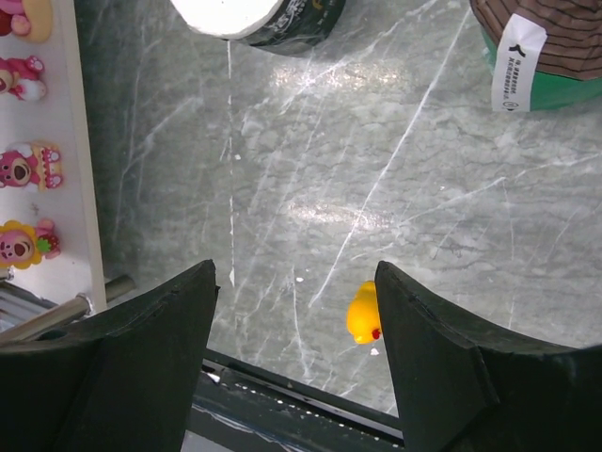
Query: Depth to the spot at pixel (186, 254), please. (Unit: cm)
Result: 45.2 centimeters
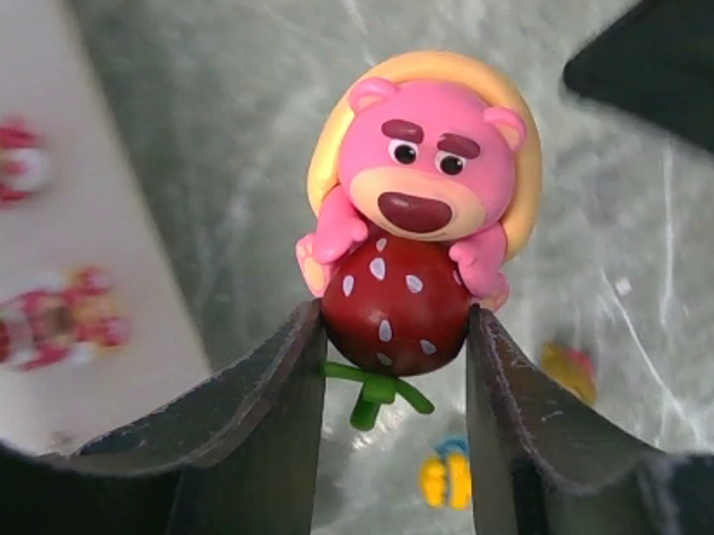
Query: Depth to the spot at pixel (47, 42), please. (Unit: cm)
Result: 37.1 centimeters
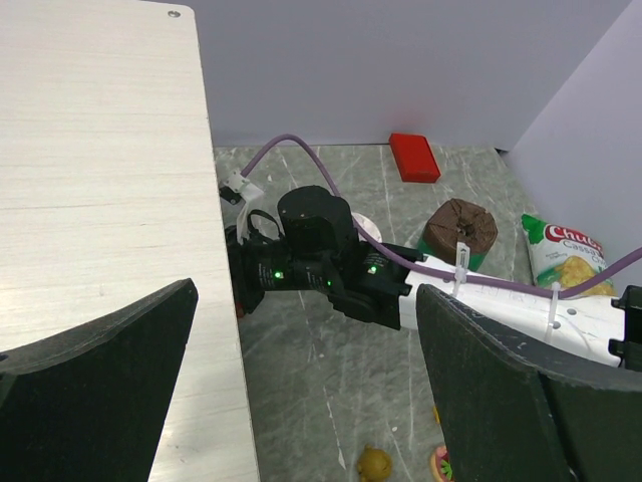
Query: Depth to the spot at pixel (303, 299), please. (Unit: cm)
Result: 63.2 centimeters
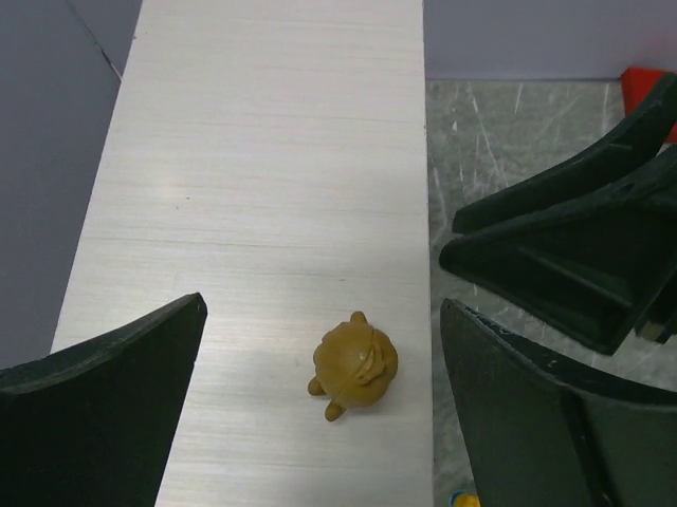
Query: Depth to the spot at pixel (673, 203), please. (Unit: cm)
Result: 14.0 centimeters
